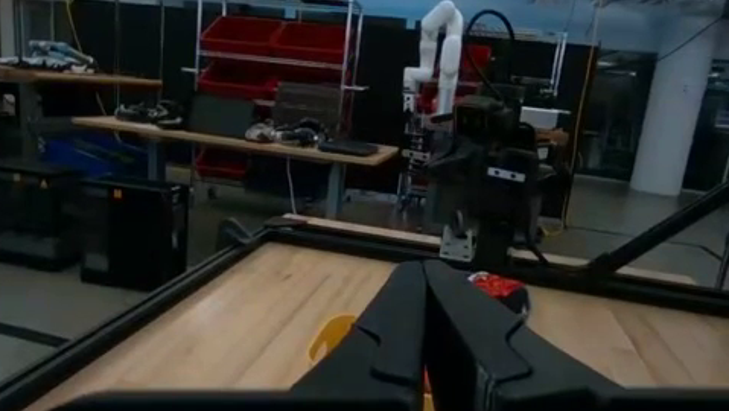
Guess how far point (x=259, y=114) is from the lens.
=> It's roughly 10.9 feet from the lens.
Guess how far point (x=554, y=279) is from the lens.
=> It's roughly 2.4 feet from the lens.
Guess how far point (x=454, y=264) is from the lens.
=> It's roughly 2.5 feet from the lens.
